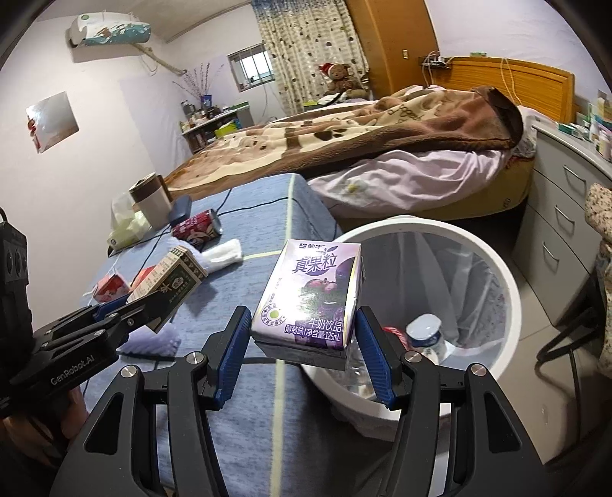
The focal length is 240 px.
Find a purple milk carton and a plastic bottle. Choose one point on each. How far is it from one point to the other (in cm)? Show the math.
Purple milk carton: at (312, 296), depth ≈ 12.2 cm
Plastic bottle: at (425, 337), depth ≈ 25.5 cm
Difference in the image plane ≈ 17.3 cm
Depth difference = 25.5 - 12.2 = 13.3 cm
Distance = √(difference in the image plane² + depth difference²) = √(17.3² + 13.3²) = 21.8 cm
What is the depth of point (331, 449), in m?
0.198
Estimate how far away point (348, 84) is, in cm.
195.0
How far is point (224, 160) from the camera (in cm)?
105.7
